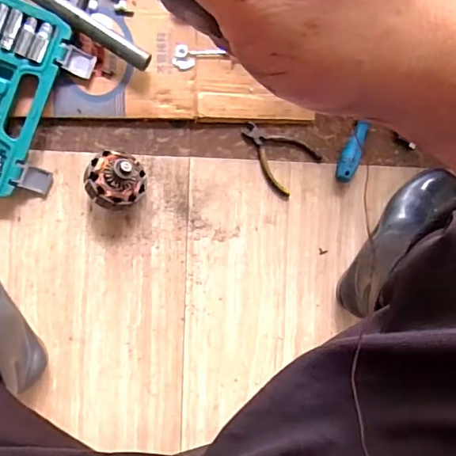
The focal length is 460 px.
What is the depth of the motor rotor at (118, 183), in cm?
61.1
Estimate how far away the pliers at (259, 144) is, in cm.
66.2
